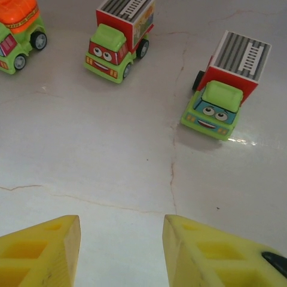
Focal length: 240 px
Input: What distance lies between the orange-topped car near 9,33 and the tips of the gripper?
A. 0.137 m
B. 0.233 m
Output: A
